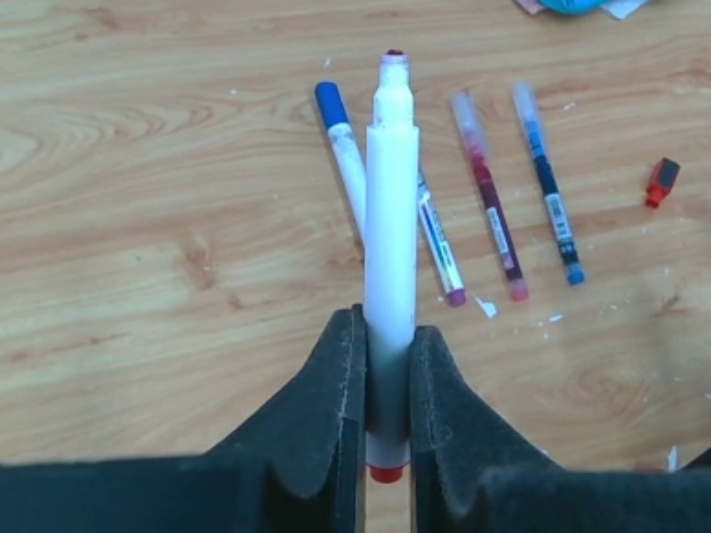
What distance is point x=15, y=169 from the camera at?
Maybe 42.0 centimetres.
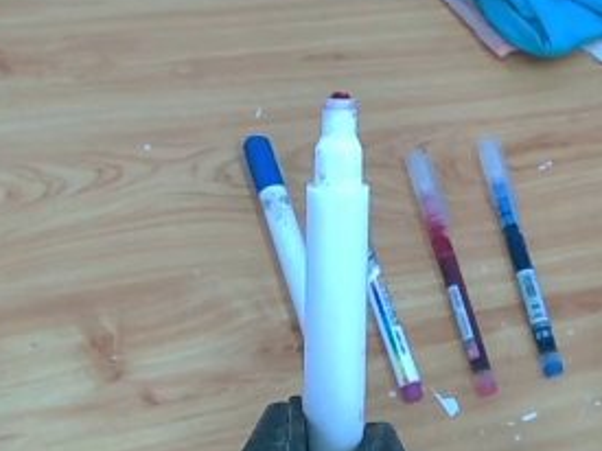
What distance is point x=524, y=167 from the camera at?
Maybe 48.9 centimetres.
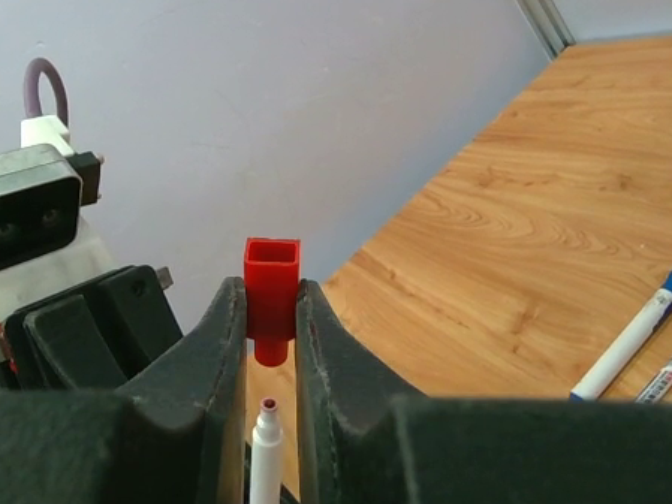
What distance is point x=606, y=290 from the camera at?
Maybe 51.4 centimetres.
